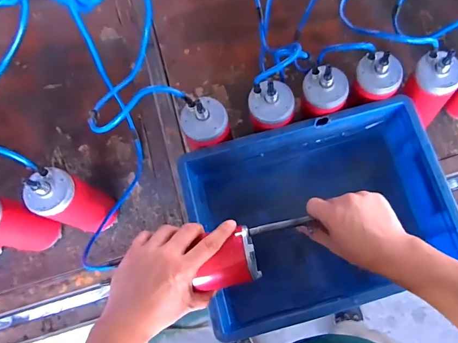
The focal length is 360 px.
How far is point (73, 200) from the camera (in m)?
0.586
